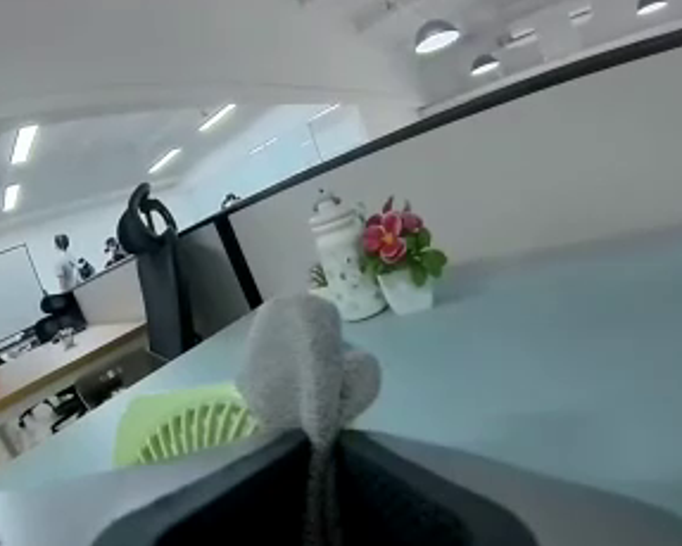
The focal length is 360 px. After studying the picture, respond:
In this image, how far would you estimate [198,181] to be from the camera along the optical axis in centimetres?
562.5

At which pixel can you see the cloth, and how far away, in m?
(302, 366), 0.110 m

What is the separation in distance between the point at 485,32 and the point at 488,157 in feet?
18.698

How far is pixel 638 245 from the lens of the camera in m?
0.383

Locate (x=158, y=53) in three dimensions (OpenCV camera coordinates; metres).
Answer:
(-1.463, -1.743, 2.345)

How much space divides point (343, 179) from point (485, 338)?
0.414 metres

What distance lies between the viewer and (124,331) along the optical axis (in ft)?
3.912

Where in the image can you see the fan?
(196, 428)

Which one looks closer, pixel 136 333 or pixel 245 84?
pixel 136 333

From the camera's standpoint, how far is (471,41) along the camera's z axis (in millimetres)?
4769

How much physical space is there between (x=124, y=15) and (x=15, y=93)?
1113 mm

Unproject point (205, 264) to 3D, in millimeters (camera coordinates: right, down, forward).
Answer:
(-380, -21, 960)

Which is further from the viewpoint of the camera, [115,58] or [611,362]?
[115,58]

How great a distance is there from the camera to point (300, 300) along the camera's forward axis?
11.9 centimetres

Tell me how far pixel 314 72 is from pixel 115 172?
10.644 feet

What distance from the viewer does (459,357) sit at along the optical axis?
0.332m

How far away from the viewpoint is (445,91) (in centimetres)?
541.8

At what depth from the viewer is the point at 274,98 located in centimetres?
348.3

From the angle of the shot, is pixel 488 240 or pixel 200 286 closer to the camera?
pixel 488 240
